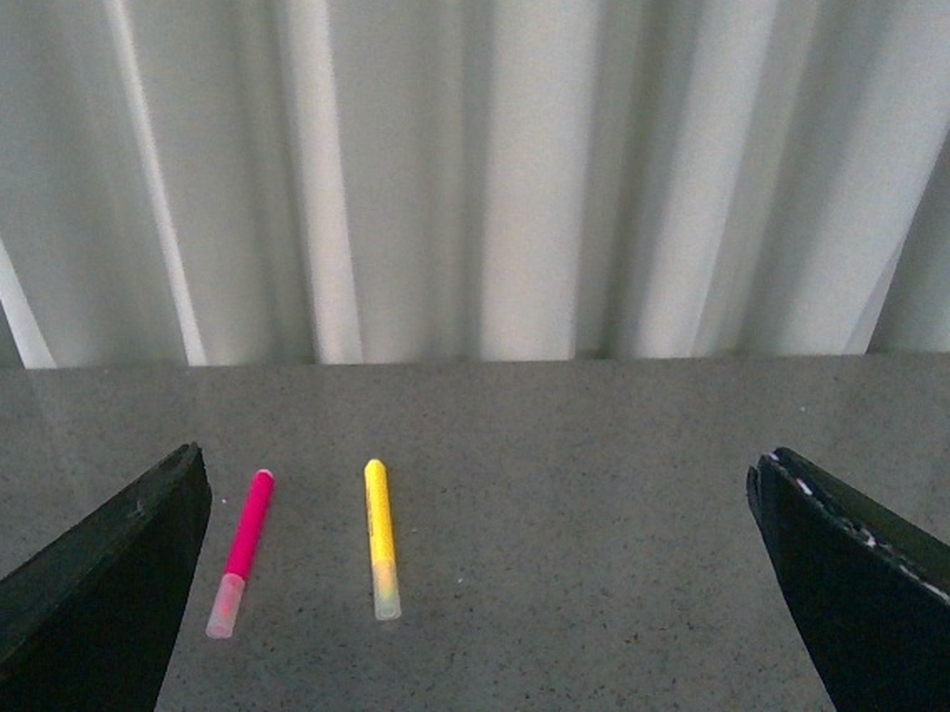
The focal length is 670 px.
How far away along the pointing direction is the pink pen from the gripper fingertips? Moving straight along its axis, the tool tip reaches the level of the pink pen after 0.226 metres.
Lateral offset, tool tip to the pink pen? Centering the tool tip on the pink pen calls for a sideways translation of 0.124 metres to the left.
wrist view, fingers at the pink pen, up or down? Going by the hand-eye camera, the hand must shift toward the pink pen down.
